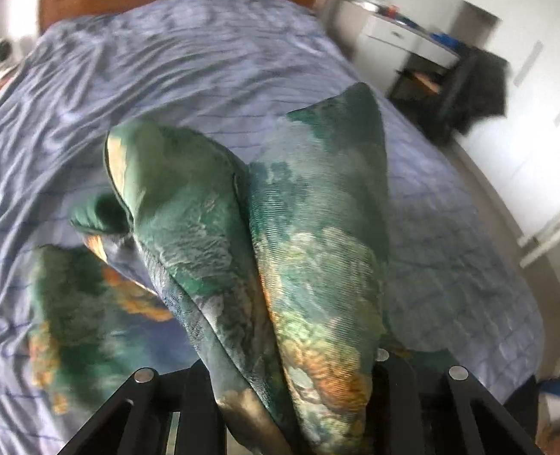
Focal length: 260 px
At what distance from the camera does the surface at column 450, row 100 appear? 144.9cm.
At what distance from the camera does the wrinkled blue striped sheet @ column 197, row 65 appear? 66.0cm.
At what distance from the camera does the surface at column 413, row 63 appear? 168.2cm.
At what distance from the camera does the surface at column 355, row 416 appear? 5.9cm.
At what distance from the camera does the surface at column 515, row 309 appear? 35.1cm.
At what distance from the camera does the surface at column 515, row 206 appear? 159.7cm.
